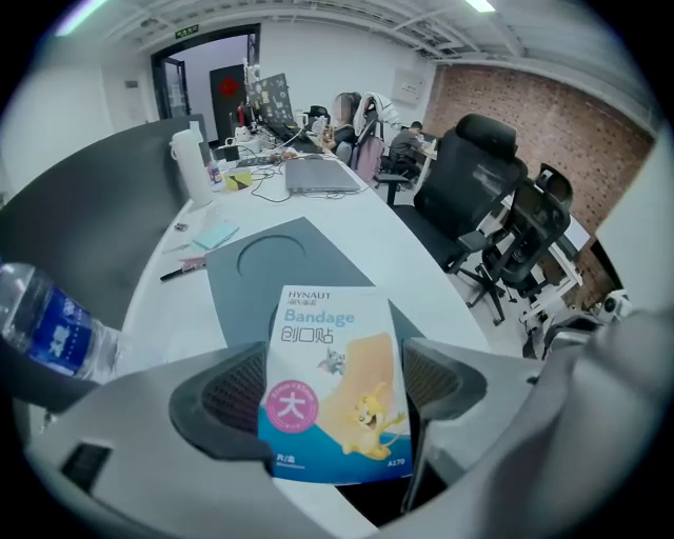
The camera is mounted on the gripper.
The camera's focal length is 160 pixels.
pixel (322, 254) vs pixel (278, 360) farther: Pixel (322, 254)
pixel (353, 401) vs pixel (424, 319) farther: Pixel (424, 319)
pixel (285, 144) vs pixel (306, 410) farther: Pixel (285, 144)
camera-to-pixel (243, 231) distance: 0.297 m
